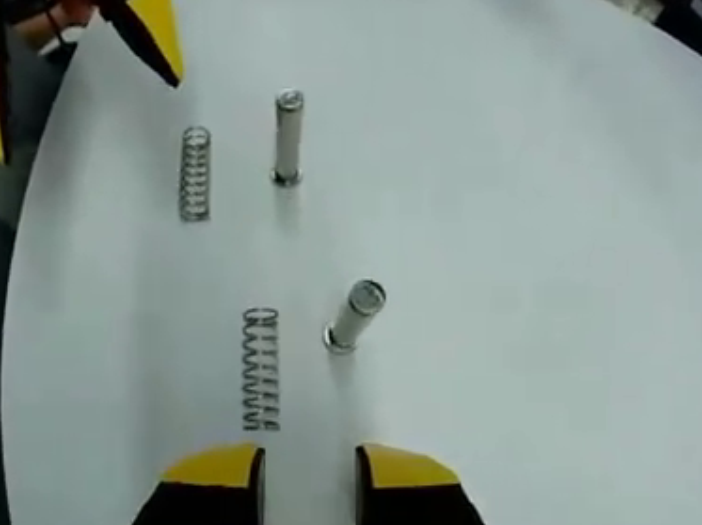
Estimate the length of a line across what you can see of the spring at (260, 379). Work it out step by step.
Physical size ≈ 5.5 cm
Edges: (260, 307), (260, 429)
Size in the image = 429 - 307 = 122 px
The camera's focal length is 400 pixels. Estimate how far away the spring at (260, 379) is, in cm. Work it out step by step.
Distance = focal length × physical size / size in the image = 400 × 5.5 / 122 = 18.0 cm
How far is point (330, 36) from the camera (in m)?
0.262
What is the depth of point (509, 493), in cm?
15.2
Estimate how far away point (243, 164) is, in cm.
21.2
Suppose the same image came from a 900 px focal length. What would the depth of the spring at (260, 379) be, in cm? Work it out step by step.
Distance = focal length × physical size / size in the image = 900 × 5.5 / 122 = 40.6 cm
